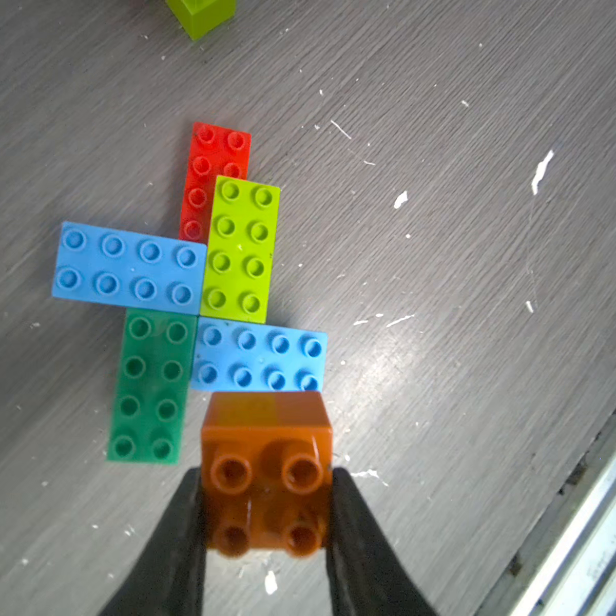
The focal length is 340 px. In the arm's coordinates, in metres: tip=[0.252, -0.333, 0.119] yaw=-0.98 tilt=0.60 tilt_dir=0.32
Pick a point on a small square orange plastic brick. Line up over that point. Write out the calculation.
Small square orange plastic brick: pixel (266, 426)
Where the gripper would land: (261, 491)
Offset right in the image ≈ -0.002 m
Offset up in the image ≈ 0.021 m
Image right, in the arm's axes = (cos(yaw), sin(yaw)) = (cos(-0.98), sin(-0.98)) = (0.557, -0.830)
Image up, in the arm's axes = (-sin(yaw), cos(yaw)) = (0.830, 0.557)
Move = offset right × image right + offset up × image up = -0.002 × (0.557, -0.830) + 0.021 × (0.830, 0.557) = (0.016, 0.013) m
Target = tip + move = (0.252, -0.333) + (0.016, 0.013) = (0.268, -0.320) m
Length of the move = √(0.016² + 0.013²) = 0.021 m
Lined up to begin with (within 0.02 m)? 0.021 ≥ 0.02, so no
